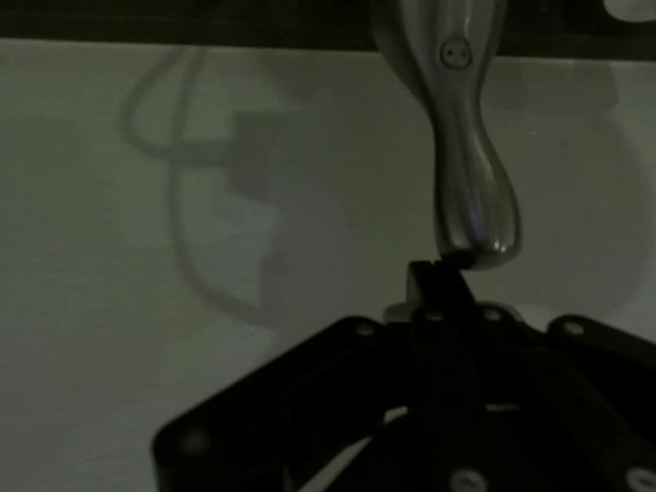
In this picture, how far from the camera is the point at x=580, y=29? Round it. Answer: 0.27 metres.
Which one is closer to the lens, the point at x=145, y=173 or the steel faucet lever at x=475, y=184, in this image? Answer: The steel faucet lever at x=475, y=184.
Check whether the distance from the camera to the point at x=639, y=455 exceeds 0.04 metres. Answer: Yes.
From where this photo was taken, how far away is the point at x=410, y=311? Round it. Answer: 0.14 metres.
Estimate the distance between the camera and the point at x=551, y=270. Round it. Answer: 0.28 metres.
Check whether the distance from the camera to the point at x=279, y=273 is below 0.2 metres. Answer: No.
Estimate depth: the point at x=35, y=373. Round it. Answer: 0.25 metres.
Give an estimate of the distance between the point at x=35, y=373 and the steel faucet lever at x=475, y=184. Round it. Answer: 0.22 metres.
